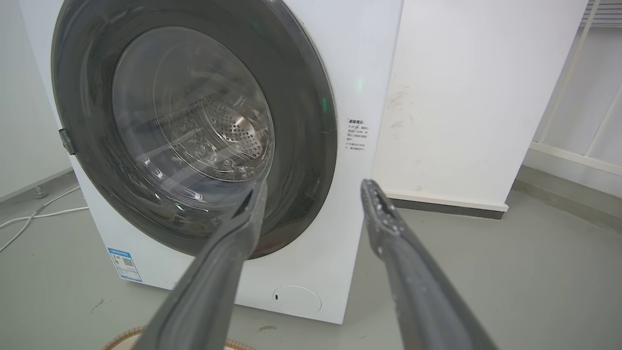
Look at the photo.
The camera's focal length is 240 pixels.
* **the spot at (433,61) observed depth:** 79.7 cm
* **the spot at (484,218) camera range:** 98.8 cm
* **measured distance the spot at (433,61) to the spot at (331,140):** 69.9 cm
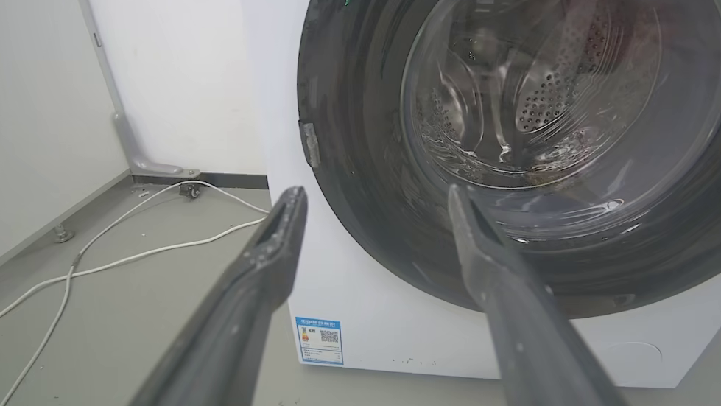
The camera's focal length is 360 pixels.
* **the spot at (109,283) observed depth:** 87.8 cm
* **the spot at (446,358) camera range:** 58.0 cm
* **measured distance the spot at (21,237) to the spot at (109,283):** 24.4 cm
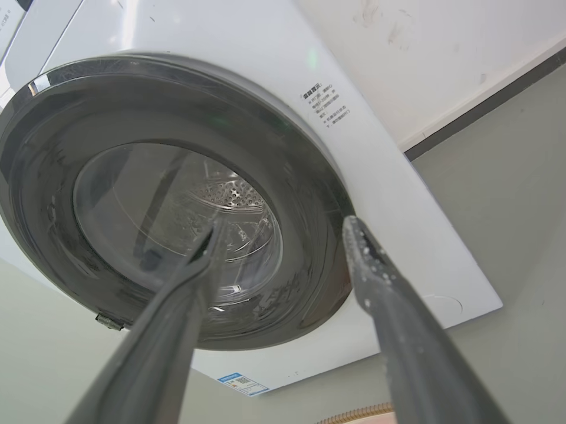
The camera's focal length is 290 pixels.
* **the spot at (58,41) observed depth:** 30.2 cm
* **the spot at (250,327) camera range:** 49.5 cm
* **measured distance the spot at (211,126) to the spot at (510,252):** 60.2 cm
